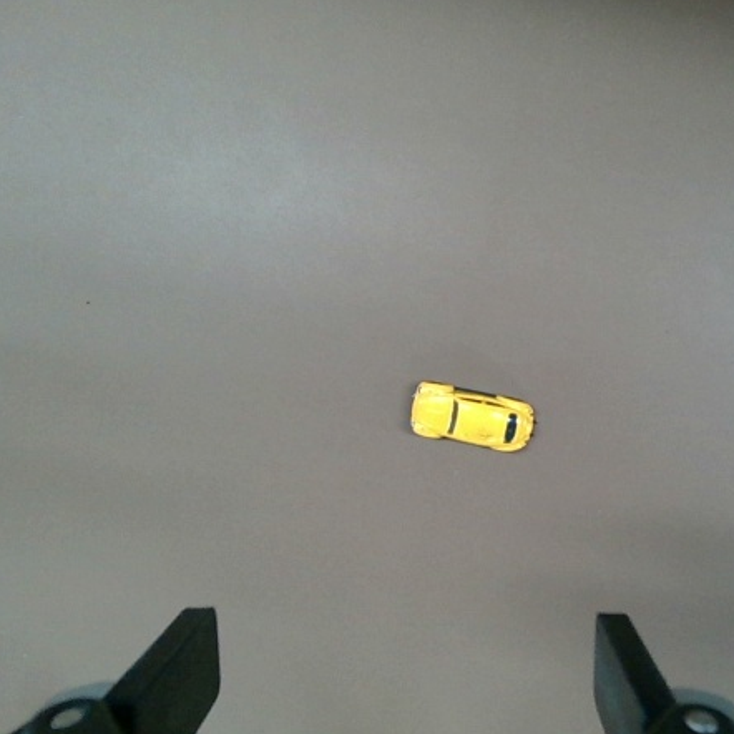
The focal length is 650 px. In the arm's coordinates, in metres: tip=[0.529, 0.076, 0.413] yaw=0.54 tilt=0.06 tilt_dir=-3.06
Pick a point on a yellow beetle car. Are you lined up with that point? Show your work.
Yellow beetle car: at (459, 414)
Going straight down, the gripper lands at: (462, 424)
Error right in the image ~ -0.003 m
Error up in the image ~ 0.009 m
Image right, in the arm's axes = (cos(yaw), sin(yaw)) = (cos(0.54), sin(0.54)) = (0.858, 0.514)
Image up, in the arm's axes = (-sin(yaw), cos(yaw)) = (-0.514, 0.858)
Move = error right * image right + error up * image up = -0.003 * (0.858, 0.514) + 0.009 * (-0.514, 0.858) = (-0.007, 0.006) m
Goal = tip + move = (0.529, 0.076) + (-0.007, 0.006) = (0.522, 0.082) m
Length of the move = sqrt((-0.007)**2 + 0.006**2) = 0.009 m
Lined up (within 0.02 m)? 0.009 < 0.02, so yes
